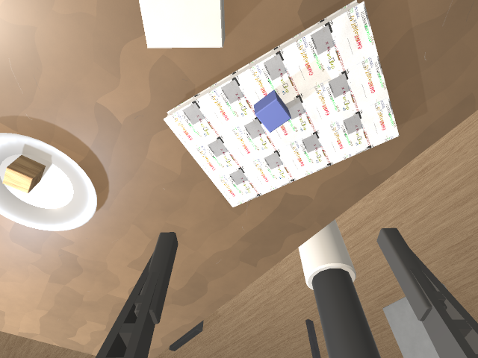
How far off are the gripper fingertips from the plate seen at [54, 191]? 388 mm
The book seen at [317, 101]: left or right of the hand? Right
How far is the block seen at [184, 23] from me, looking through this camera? 238 mm
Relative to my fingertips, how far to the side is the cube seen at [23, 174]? Left: 288 mm
